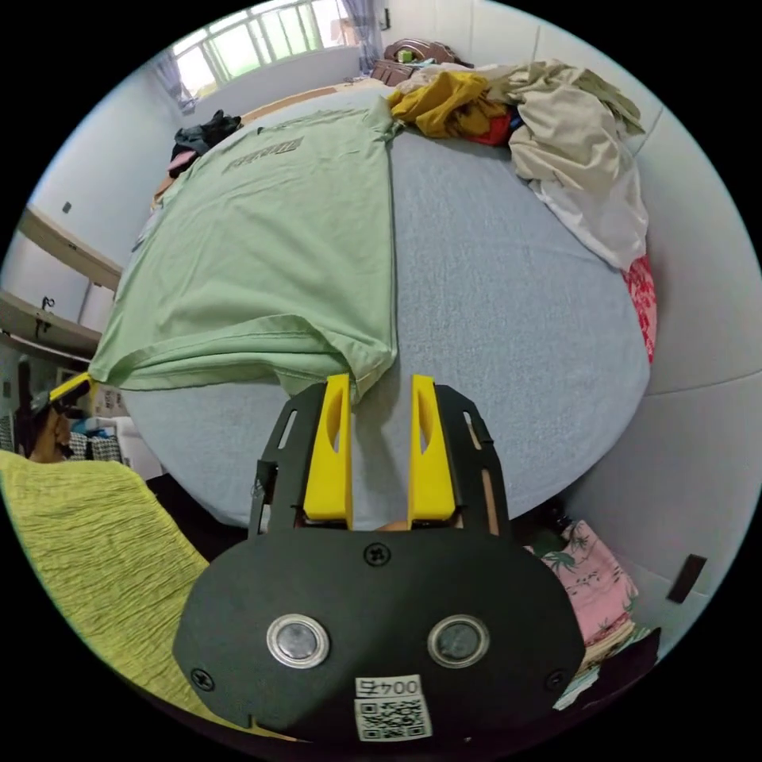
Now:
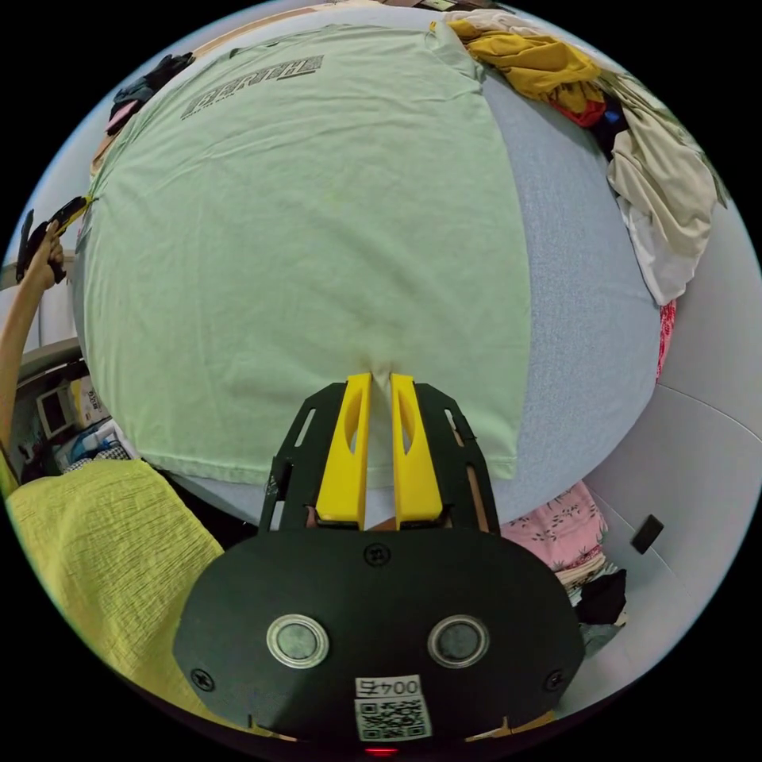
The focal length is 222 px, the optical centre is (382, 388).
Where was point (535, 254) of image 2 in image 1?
[398, 222]
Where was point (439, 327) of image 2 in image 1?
[308, 271]
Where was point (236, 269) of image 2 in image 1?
[214, 256]
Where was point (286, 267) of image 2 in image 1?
[236, 253]
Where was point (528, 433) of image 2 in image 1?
[407, 364]
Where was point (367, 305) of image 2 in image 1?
[268, 264]
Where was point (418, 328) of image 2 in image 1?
[294, 273]
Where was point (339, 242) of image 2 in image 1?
[264, 237]
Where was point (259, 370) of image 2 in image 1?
[203, 306]
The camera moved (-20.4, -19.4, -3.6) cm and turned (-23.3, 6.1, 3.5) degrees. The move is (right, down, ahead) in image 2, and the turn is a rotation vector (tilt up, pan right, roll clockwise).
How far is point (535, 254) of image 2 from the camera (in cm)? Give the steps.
Match in image 1: (398, 222)
Lens distortion: too large to triangulate
Depth by eye ≈ 20.3 cm
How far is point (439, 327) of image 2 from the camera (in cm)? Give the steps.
Match in image 1: (308, 271)
Lens distortion: too large to triangulate
Depth by eye ≈ 22.0 cm
